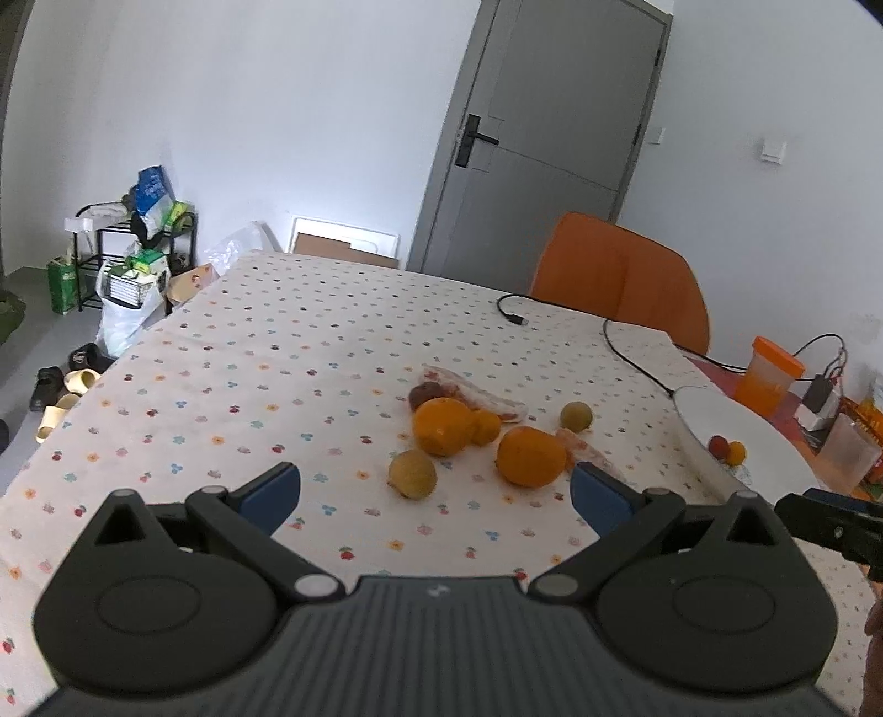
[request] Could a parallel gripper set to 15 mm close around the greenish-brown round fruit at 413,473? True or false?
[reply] False
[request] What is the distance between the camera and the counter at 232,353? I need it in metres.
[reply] 0.294 m
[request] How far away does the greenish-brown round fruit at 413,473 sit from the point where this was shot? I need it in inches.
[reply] 8.5 in
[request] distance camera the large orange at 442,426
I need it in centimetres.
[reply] 24.8 cm
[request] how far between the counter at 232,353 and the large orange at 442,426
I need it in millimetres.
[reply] 177 mm
